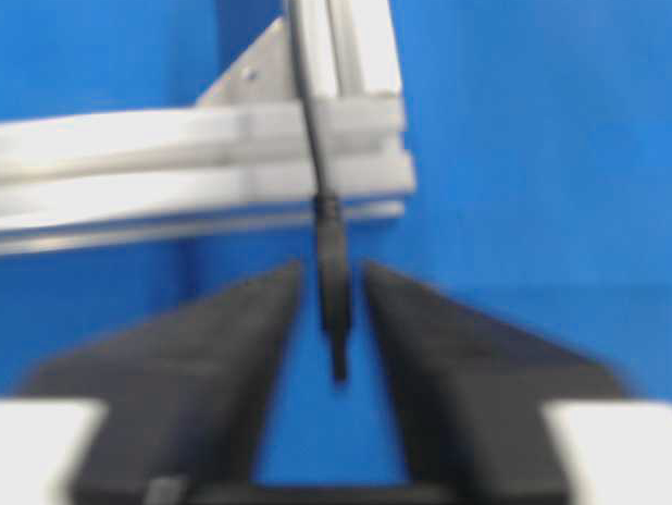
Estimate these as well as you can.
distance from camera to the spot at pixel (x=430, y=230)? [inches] 8.5 inches
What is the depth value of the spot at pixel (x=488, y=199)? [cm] 22.1 centimeters
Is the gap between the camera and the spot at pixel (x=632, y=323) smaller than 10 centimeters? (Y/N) N
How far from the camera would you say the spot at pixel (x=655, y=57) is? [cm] 24.3 centimeters
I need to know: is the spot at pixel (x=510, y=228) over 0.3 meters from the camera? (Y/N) N
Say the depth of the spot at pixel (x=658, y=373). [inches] 8.3 inches
